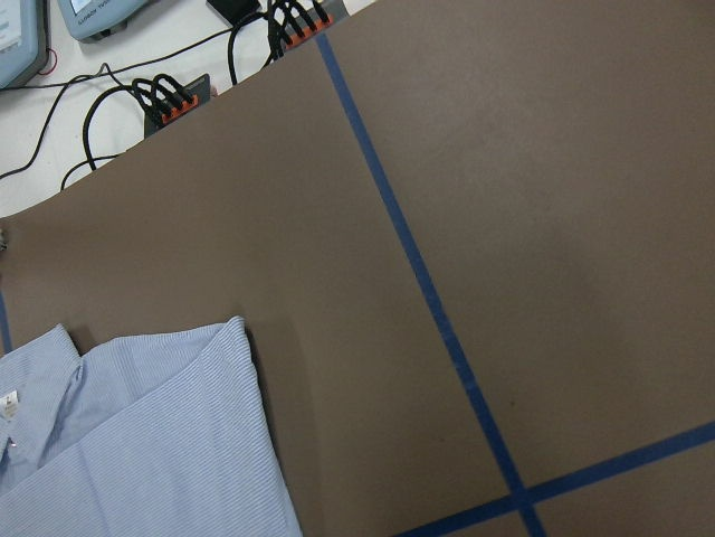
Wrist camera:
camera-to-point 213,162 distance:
46.3cm
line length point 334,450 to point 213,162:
26.7cm
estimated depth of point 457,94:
40.3cm
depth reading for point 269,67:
46.3cm
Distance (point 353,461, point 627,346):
20.2cm
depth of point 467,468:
34.9cm
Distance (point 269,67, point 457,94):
17.4cm
